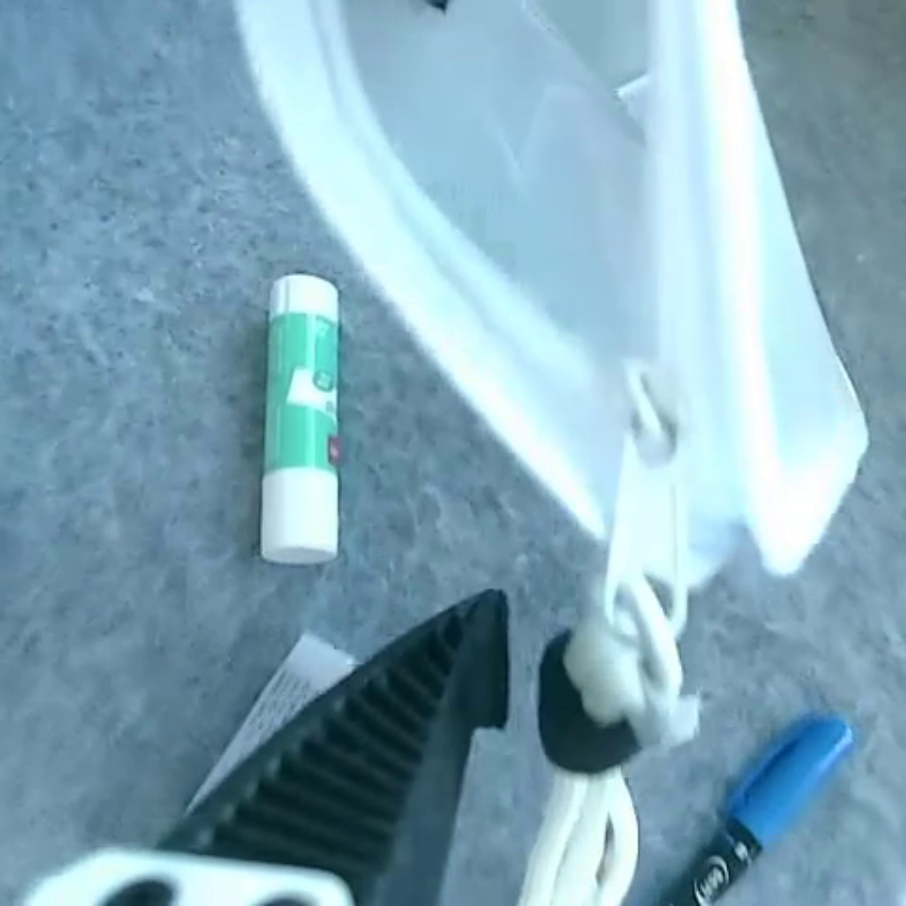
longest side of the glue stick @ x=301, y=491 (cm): 8.4
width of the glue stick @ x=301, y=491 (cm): 1.9
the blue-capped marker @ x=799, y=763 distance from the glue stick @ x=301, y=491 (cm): 15.3
